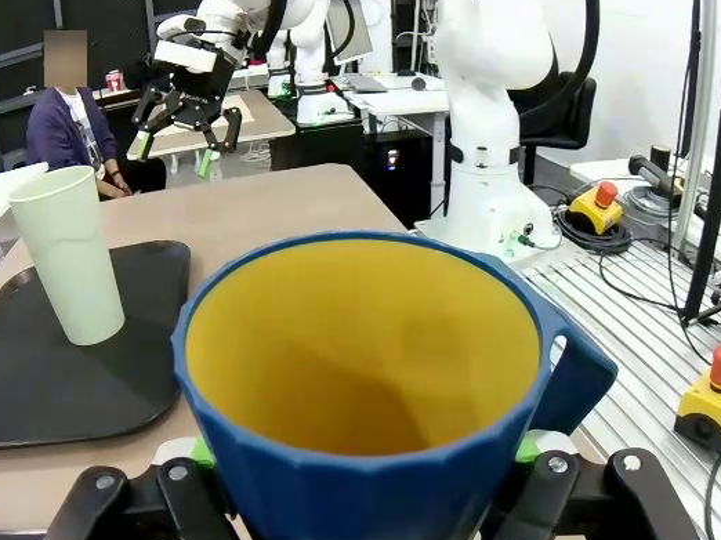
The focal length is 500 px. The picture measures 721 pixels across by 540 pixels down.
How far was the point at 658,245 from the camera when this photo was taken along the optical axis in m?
0.859

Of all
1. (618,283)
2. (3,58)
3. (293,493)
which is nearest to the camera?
(293,493)

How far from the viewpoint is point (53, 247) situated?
0.381 m

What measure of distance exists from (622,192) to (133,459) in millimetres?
991

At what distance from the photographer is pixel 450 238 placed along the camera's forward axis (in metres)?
0.836

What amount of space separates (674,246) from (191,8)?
4290mm

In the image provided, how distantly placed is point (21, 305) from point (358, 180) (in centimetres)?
54.3

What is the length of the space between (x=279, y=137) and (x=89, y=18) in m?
3.223

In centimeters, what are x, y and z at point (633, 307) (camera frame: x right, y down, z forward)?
(41.7, 5.9, 68.7)

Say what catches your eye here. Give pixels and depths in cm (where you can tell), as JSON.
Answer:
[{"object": "blue mug", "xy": [368, 406]}, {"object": "tumbler", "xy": [69, 253], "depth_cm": 39.0}]

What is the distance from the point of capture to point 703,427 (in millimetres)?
431

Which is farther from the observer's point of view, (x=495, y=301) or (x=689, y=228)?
(x=689, y=228)

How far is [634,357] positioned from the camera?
58.8 cm

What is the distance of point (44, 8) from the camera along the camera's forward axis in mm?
3324

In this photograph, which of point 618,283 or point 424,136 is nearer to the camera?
point 618,283

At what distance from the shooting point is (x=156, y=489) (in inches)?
3.72

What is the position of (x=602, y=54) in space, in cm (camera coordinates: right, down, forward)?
(150.5, -132.5, 264.5)

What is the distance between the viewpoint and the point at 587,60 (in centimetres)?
64.2
